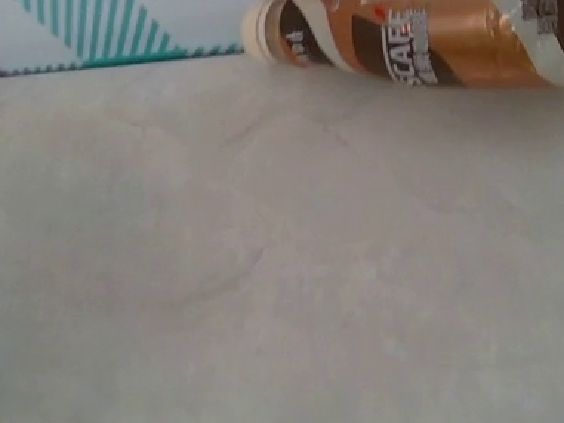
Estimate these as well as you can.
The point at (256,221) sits two hundred ninety-four millimetres from the camera.
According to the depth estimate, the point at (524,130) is two hundred fifty-five millimetres from the camera.
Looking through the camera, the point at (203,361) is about two hundred seventy-six millimetres away.
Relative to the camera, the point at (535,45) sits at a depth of two hundred fourteen millimetres.
